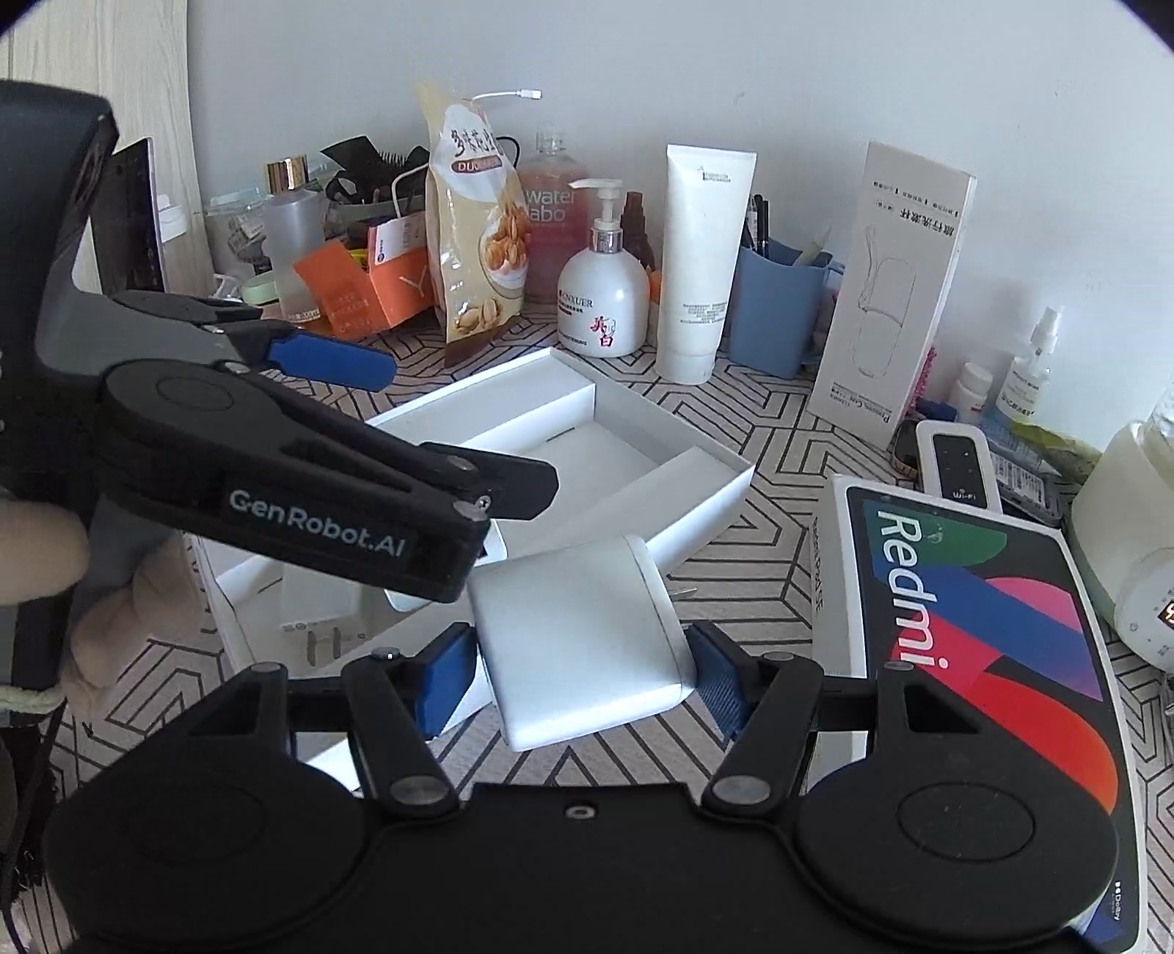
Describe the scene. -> A cluttered table with a geometric-patterned cover stands against a pale wall, with bottles, a snack bag, a white tube and a blue pen holder along the back. Two black grippers reach in over an open white box, and one holds a white rounded block. A colourful box lies flat on the right.
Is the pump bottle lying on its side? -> No, it's standing upright.
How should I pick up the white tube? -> Grip it gently around the middle so that you don't squeeze out what's inside.
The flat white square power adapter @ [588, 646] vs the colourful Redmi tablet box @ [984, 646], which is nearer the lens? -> flat white square power adapter
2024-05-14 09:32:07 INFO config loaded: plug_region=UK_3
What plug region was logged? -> The logged plug region is UK_3.
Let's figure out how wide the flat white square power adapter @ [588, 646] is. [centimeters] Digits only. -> 4.9
